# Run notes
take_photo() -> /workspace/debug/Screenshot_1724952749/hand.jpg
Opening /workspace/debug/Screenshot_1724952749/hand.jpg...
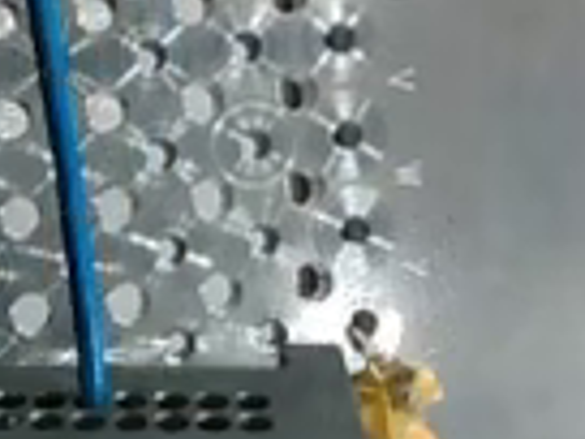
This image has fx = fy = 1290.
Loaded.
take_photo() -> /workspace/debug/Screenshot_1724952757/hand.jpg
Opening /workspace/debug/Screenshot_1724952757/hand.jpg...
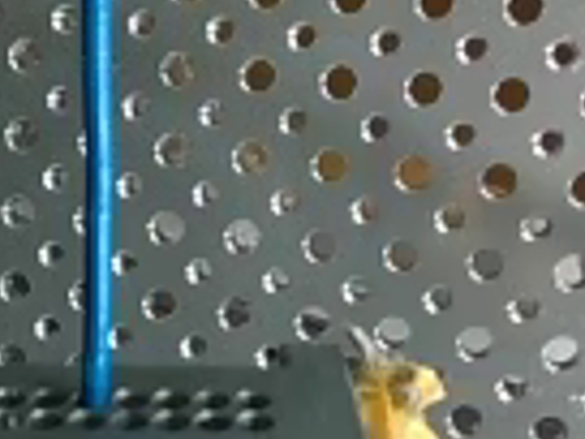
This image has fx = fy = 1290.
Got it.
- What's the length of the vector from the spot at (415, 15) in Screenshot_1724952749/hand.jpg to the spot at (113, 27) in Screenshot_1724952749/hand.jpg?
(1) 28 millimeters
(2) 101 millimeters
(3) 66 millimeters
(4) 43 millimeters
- 3
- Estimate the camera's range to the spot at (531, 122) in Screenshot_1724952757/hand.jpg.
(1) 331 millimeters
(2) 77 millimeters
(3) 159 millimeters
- 1
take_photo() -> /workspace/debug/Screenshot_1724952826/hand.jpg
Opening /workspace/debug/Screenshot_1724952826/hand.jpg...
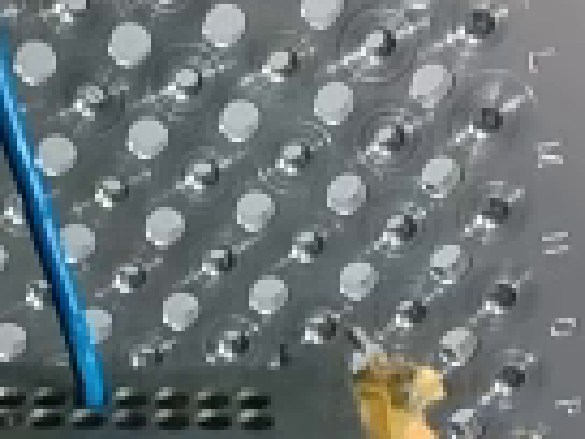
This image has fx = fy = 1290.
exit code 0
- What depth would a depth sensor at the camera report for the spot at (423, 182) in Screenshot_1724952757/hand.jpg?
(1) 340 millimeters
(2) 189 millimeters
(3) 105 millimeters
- 1
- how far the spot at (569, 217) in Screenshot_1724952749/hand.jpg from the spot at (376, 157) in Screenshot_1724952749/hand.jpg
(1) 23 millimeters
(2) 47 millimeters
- 2
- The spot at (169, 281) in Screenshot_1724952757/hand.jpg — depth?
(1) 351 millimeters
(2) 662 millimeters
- 1
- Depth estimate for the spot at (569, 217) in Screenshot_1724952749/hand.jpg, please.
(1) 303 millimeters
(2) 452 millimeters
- 1
